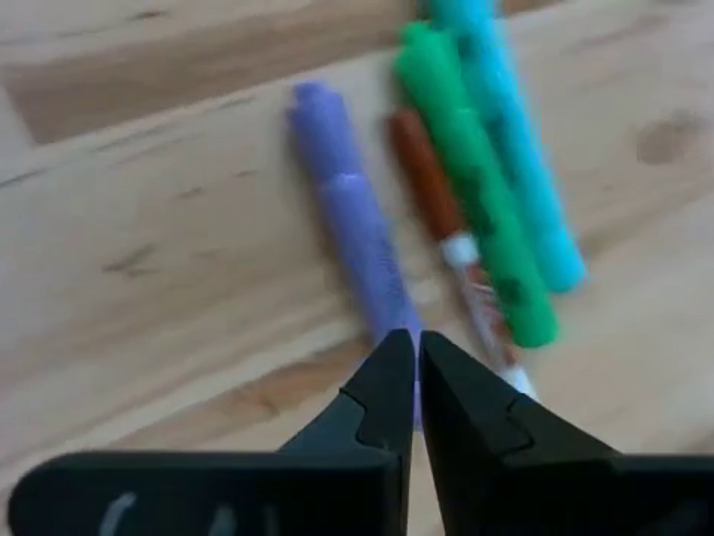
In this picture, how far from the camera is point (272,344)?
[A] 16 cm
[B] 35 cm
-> A
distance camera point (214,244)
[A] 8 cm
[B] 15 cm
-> B
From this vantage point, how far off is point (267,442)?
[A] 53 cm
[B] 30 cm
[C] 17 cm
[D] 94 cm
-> C
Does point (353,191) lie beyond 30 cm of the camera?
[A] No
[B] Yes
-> A
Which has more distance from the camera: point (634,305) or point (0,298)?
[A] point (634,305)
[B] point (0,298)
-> A
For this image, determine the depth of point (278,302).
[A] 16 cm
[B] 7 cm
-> A
